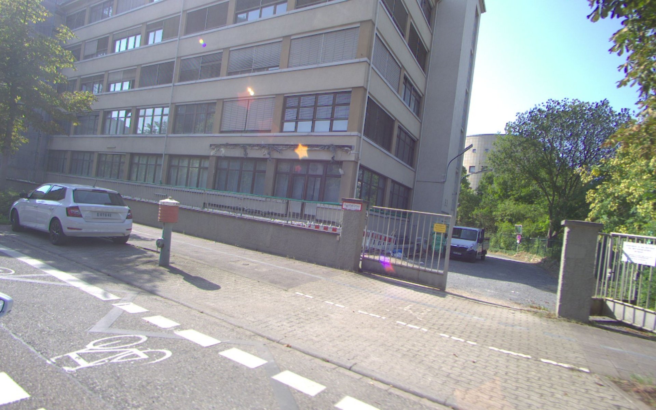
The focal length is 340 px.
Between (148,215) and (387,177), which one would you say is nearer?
(148,215)

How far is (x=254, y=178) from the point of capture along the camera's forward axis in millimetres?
23618

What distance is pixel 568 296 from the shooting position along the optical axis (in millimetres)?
6732

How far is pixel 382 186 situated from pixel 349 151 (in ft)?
19.8

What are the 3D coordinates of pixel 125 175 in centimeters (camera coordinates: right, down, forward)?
(-1902, -344, 3147)

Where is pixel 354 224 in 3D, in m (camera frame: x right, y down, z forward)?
(0.66, 0.26, 9.14)

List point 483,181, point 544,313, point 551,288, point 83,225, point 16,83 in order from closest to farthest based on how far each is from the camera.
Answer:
point 544,313
point 83,225
point 16,83
point 551,288
point 483,181

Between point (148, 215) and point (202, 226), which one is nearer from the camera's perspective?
point (202, 226)

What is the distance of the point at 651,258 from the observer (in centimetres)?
668

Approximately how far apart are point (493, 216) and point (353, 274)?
38.5 meters

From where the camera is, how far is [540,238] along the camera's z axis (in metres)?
36.9

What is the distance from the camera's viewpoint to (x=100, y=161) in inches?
1348

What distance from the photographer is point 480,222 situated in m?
43.4

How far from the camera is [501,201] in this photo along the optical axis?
4240cm

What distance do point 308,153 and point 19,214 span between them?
47.2 ft

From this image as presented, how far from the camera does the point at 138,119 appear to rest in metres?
31.9

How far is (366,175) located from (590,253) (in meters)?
16.4

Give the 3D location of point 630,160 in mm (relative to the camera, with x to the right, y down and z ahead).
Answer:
(8245, -1421, 9242)

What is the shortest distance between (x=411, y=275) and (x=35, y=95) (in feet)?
45.3

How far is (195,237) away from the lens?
12.3 meters

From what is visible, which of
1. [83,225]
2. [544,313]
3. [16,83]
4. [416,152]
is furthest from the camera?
[416,152]

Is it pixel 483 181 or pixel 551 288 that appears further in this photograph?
pixel 483 181

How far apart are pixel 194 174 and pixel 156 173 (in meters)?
5.02
